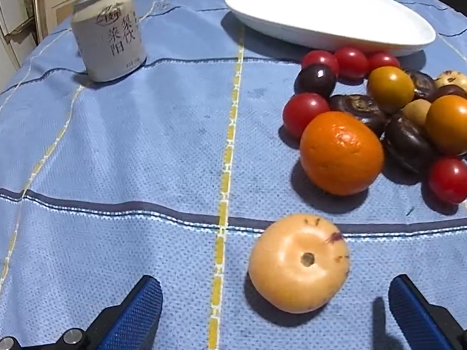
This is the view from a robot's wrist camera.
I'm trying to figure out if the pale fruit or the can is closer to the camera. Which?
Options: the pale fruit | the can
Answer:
the pale fruit
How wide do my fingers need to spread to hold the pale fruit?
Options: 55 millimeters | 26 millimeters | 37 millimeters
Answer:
37 millimeters
